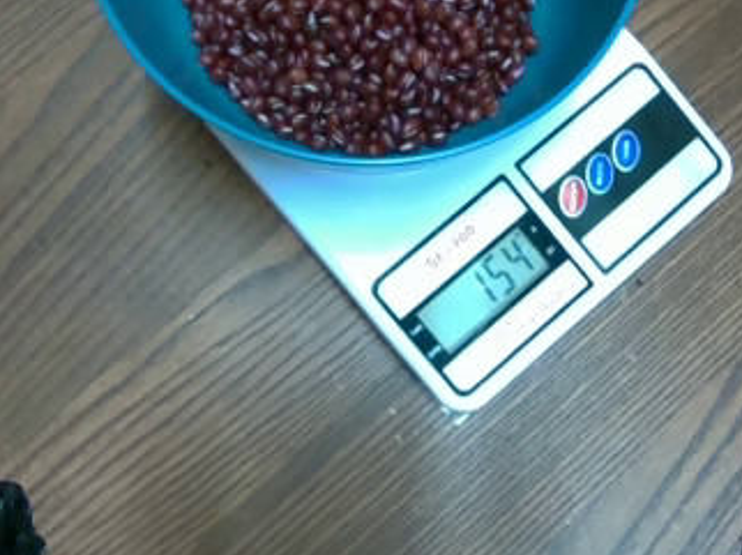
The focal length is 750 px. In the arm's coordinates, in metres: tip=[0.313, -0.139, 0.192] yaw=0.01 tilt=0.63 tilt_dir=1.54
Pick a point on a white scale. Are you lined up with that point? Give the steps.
White scale: pixel (478, 245)
Where the gripper would land if lowered straight down: (387, 439)
Offset right in the image ≈ 0.034 m
Offset up in the image ≈ 0.074 m
Image right, in the arm's axes = (cos(yaw), sin(yaw)) = (cos(0.01), sin(0.01)) = (1.000, 0.010)
Image up, in the arm's axes = (-sin(yaw), cos(yaw)) = (-0.010, 1.000)
Move = offset right * image right + offset up * image up = 0.034 * (1.000, 0.010) + 0.074 * (-0.010, 1.000) = (0.033, 0.074) m
New position = tip + move = (0.313, -0.139) + (0.033, 0.074) = (0.346, -0.065) m
Distance to move = sqrt(0.033^2 + 0.074^2) = 0.081 m
Lined up (within 0.02 m)? 0.081 >= 0.02, so no
